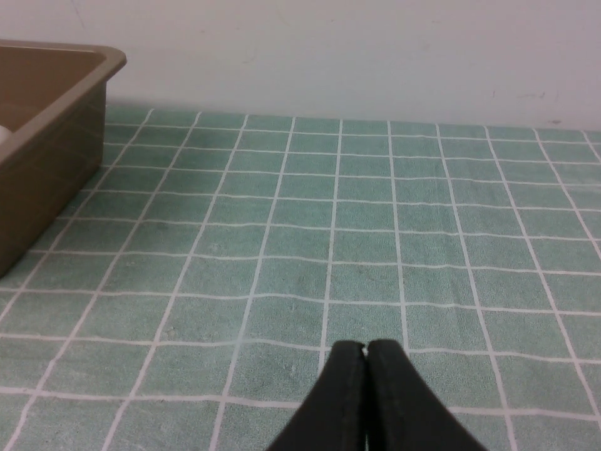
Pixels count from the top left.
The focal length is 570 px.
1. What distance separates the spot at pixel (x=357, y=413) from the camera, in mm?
Around 86 mm.
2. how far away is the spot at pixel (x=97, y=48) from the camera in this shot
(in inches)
Around 18.5 in.
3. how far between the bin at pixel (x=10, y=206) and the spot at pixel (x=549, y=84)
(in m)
Around 0.485 m.
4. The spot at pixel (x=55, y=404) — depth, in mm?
Around 299 mm.
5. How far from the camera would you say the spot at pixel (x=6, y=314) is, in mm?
Around 356 mm.
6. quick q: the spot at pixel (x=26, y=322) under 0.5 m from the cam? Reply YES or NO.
YES.
